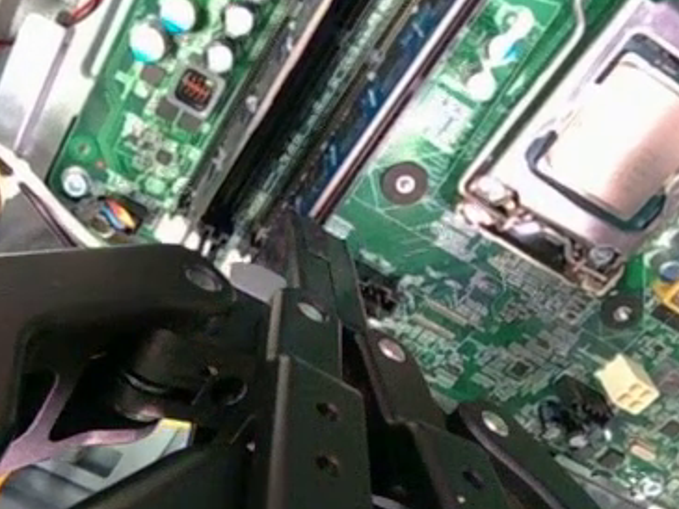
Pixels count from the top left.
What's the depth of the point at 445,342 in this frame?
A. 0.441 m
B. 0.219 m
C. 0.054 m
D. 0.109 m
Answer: B
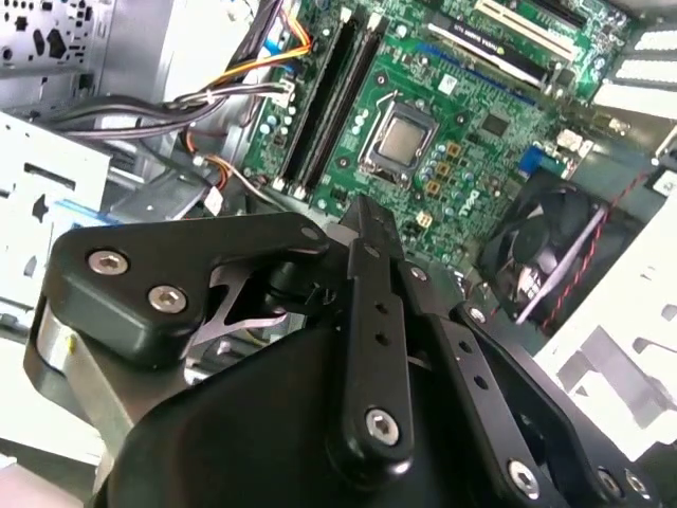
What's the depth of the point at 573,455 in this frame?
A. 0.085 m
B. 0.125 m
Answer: A
